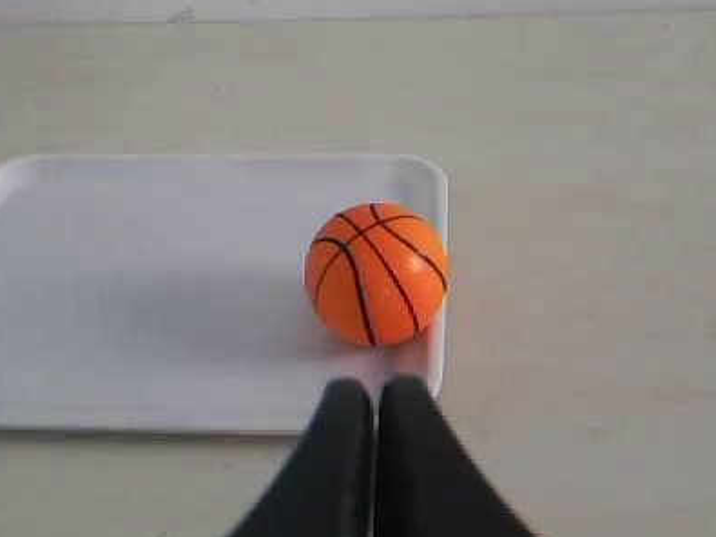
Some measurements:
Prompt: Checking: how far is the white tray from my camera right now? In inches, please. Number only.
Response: 16.8

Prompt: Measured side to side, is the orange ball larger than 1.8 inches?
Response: yes

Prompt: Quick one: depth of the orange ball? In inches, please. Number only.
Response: 13.7

